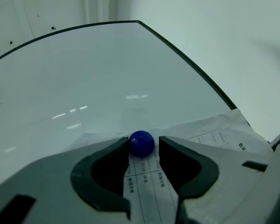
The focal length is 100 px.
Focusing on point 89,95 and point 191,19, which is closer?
point 89,95

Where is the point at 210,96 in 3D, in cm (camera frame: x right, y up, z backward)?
(13.8, 2.4, -16.5)

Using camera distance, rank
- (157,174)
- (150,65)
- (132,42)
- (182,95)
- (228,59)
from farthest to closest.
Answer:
(228,59) → (132,42) → (150,65) → (182,95) → (157,174)

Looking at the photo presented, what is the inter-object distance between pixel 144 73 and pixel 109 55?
3.56 inches

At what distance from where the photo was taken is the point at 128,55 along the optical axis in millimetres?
186

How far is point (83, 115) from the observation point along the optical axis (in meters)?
0.12

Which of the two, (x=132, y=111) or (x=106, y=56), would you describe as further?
(x=106, y=56)

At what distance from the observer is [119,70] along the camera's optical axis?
163 millimetres

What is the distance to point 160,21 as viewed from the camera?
0.67m

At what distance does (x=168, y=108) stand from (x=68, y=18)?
2.37 metres

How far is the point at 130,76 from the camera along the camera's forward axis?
0.16 meters

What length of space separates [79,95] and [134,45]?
17.9 cm

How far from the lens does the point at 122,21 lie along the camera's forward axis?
275 millimetres

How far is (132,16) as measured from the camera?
959mm

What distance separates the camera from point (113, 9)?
1.18 m

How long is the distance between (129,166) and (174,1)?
3.381 feet

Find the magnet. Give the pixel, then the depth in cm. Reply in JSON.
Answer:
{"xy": [140, 144], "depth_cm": 11.1}

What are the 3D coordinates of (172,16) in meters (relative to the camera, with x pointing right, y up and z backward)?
(0.273, 0.779, -0.538)
